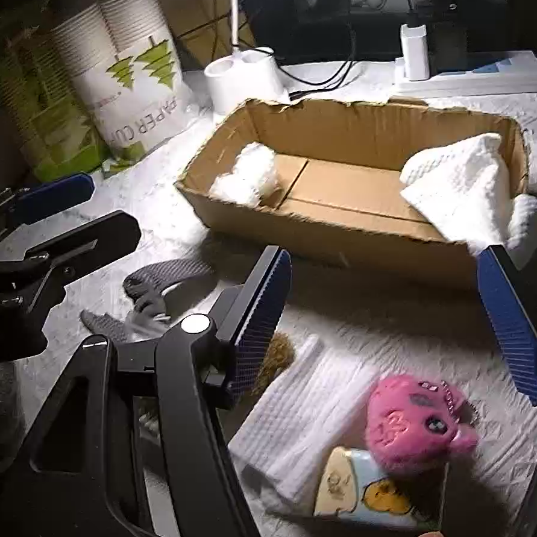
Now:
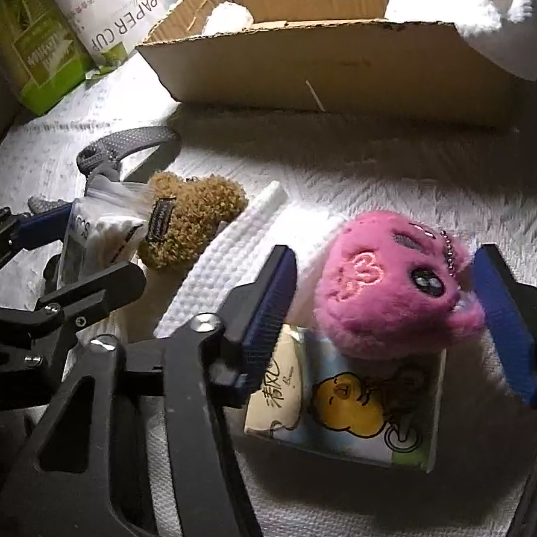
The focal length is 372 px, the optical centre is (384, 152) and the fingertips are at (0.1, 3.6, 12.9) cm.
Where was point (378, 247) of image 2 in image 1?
[403, 408]
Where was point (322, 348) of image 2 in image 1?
[368, 462]
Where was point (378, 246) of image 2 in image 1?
[403, 407]
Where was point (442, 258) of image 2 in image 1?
[444, 404]
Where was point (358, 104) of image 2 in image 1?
[379, 269]
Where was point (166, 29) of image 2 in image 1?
[199, 163]
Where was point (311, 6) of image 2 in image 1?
[331, 151]
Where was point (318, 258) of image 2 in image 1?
[360, 403]
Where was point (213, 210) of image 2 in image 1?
[271, 360]
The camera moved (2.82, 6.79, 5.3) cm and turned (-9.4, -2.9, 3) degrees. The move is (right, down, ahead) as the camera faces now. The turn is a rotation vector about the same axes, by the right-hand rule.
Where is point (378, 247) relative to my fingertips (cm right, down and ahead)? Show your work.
Same point in image 1: (403, 408)
Lens distortion: too large to triangulate
Estimated depth ≈ 11.3 cm
Right of the camera = (x - centre x) × depth / focal length = (378 - 384) × 11.3 / 372 = -0.2 cm
Down from the camera = (y - centre y) × depth / focal length = (247 - 152) × 11.3 / 372 = 2.9 cm
Offset = (right, down, depth) - fingertips = (-0.2, 2.9, 11.3) - (0.1, 3.6, 12.9) = (-0.3, -0.7, -1.6) cm
Would closing now pinch that exact spot? maybe
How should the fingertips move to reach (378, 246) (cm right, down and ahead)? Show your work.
Same point in image 1: (403, 407)
Lens distortion: too large to triangulate
Estimated depth ≈ 11.4 cm
Right of the camera = (x - centre x) × depth / focal length = (378 - 384) × 11.4 / 372 = -0.2 cm
Down from the camera = (y - centre y) × depth / focal length = (246 - 152) × 11.4 / 372 = 2.9 cm
Offset = (right, down, depth) - fingertips = (-0.2, 2.9, 11.4) - (0.1, 3.6, 12.9) = (-0.3, -0.7, -1.5) cm
Would closing now pinch that exact spot? maybe
